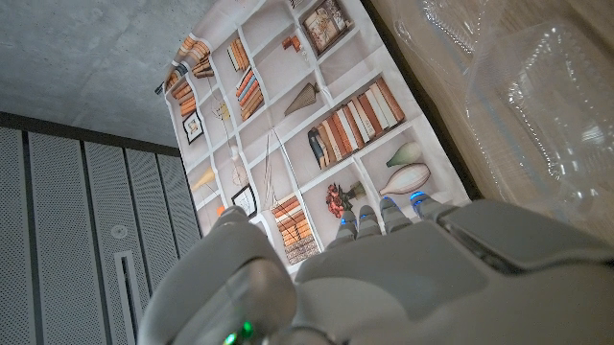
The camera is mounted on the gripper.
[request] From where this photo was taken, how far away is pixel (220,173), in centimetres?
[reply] Approximately 81.1 cm.
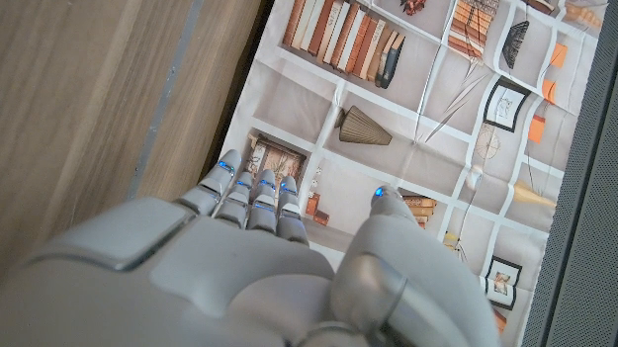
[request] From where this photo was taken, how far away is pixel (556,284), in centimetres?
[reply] Approximately 104.9 cm.
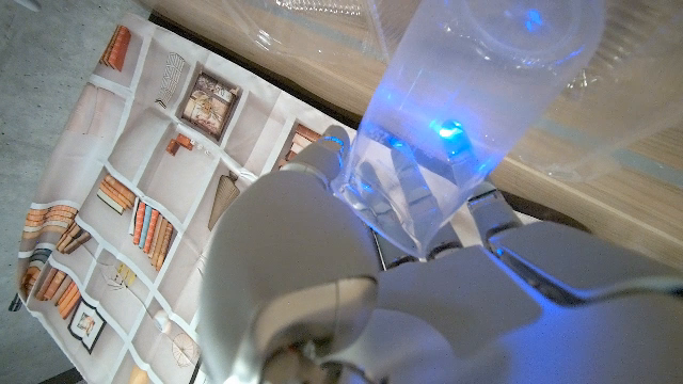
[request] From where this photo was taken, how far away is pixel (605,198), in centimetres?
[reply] Approximately 25.2 cm.
